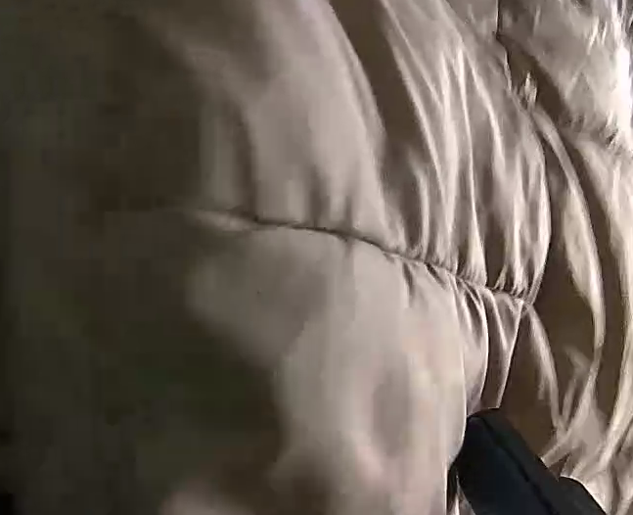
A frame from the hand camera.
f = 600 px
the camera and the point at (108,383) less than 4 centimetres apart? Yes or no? no
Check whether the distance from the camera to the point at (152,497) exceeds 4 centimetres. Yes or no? yes
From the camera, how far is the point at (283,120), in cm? 7.1 centimetres
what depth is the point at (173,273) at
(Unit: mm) 64 millimetres
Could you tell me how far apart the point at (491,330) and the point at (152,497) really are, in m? 0.080 metres
